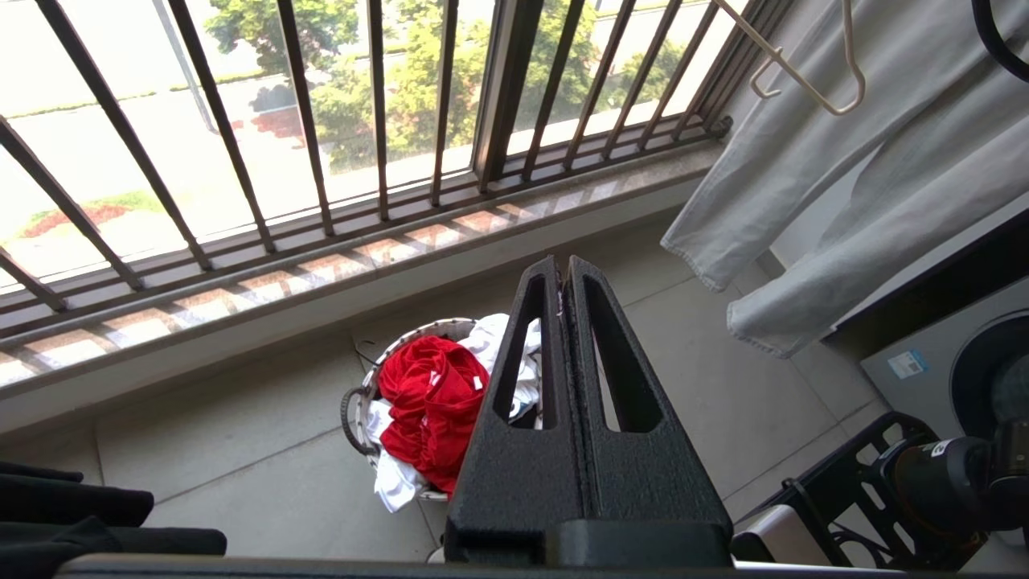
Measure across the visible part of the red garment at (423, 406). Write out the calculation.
Actual size ≈ 25.5 cm
Opposite edges: (406, 462), (446, 339)
Apparent size = √((446 − 406)² + (462 − 339)²) = 129 px
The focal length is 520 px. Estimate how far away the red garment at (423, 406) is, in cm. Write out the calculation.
Depth = focal length × actual size / apparent size = 520 × 25.5 / 129 = 102.8 cm
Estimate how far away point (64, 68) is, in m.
0.71
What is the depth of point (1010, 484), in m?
0.47
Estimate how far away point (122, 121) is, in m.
0.78
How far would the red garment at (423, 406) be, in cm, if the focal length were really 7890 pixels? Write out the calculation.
Depth = focal length × actual size / apparent size = 7890 × 25.5 / 129 = 1559.7 cm
